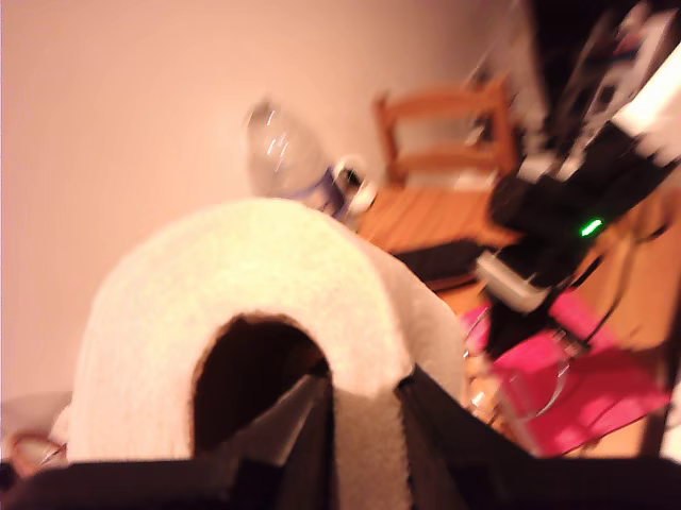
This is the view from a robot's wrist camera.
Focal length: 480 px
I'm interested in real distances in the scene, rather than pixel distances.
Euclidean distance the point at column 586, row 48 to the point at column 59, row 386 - 80.7 inches
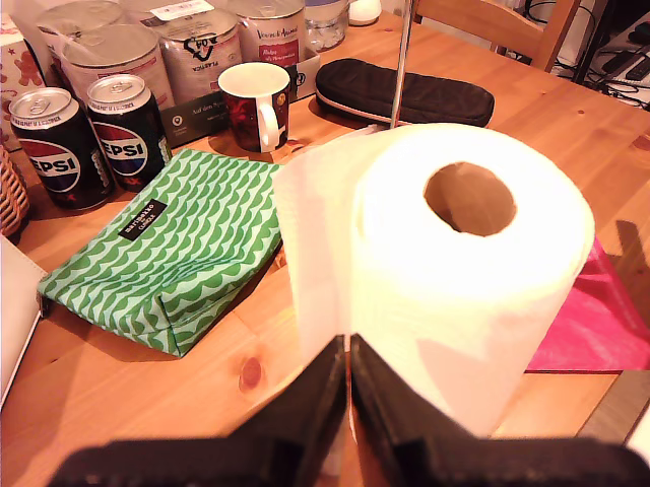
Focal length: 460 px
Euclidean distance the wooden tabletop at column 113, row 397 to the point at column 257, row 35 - 17.5 inches
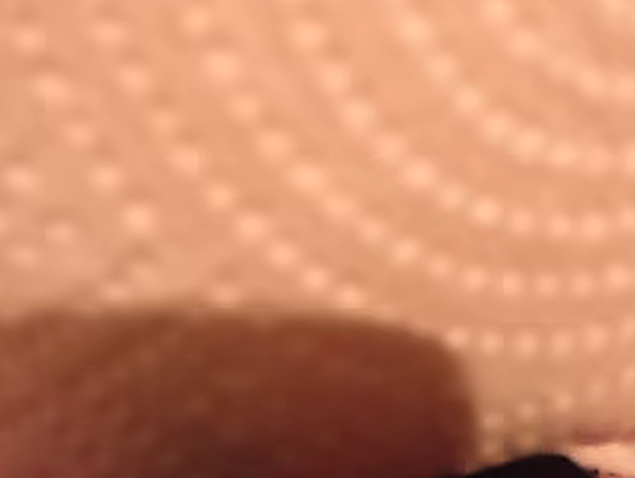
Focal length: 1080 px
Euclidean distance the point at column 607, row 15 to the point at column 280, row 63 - 0.8 inches
